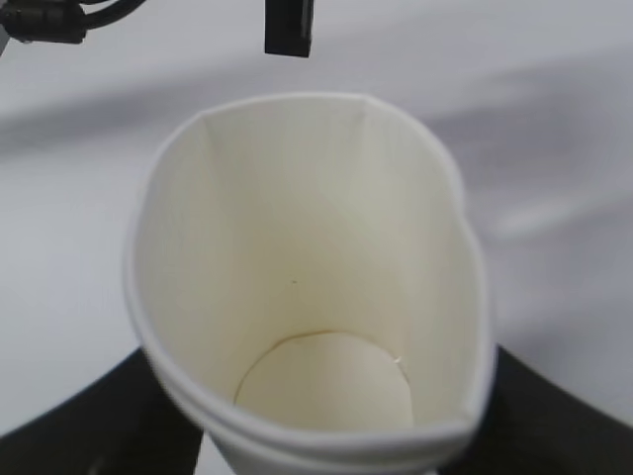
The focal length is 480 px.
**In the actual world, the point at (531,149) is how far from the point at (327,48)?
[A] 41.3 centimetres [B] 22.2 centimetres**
[B] 22.2 centimetres

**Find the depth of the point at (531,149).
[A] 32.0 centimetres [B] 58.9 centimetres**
[A] 32.0 centimetres

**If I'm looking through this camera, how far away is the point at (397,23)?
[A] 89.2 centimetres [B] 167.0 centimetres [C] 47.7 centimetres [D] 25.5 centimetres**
[C] 47.7 centimetres

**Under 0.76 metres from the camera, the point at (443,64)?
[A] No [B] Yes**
[B] Yes

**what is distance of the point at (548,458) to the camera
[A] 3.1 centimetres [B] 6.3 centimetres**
[B] 6.3 centimetres

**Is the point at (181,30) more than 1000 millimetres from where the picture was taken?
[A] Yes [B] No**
[B] No

